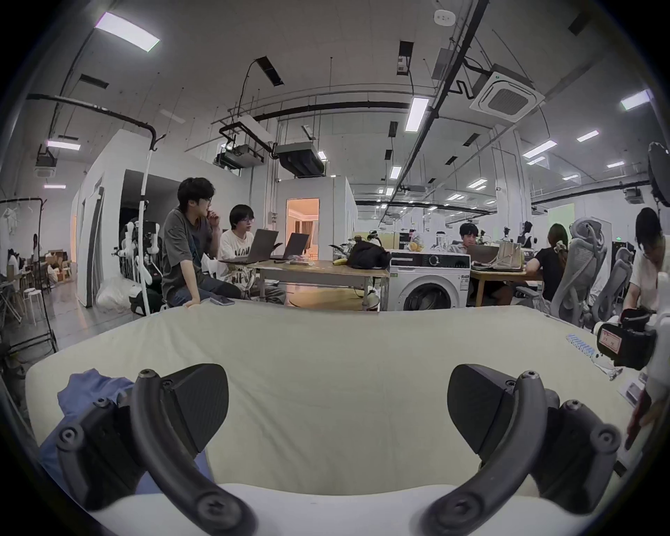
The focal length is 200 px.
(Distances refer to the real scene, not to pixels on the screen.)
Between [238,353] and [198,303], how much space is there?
2.006ft

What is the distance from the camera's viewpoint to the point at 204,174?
4029 millimetres

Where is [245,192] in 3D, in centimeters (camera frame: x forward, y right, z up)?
(551.2, -279.6, 237.5)

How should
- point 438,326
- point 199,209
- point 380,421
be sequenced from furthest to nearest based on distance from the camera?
point 199,209
point 438,326
point 380,421

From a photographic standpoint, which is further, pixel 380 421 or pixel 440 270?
pixel 440 270

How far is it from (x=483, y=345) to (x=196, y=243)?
5.444ft

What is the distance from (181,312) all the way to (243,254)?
0.972m

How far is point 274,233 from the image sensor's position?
128.8 centimetres

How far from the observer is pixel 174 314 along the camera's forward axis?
677 millimetres

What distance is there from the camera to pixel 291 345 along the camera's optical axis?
0.573 metres

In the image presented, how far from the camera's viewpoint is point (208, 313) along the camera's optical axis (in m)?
0.756

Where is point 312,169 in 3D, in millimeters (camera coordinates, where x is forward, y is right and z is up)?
(5540, -690, 3040)

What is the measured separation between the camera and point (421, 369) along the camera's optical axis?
1.441 feet

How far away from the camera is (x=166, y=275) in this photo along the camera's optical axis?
1052 mm

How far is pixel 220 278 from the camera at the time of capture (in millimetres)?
1567

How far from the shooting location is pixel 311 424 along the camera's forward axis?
10.91 inches

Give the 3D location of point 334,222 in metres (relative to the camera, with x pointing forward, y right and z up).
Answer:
(6.172, -0.022, 1.459)

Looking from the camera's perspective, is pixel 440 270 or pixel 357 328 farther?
pixel 440 270

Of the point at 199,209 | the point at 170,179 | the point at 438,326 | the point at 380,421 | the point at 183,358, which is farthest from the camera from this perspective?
the point at 170,179

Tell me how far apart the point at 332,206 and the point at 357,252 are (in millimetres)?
5226

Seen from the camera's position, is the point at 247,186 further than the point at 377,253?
Yes

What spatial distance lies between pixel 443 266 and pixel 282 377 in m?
1.189

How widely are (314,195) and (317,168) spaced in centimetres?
90.1
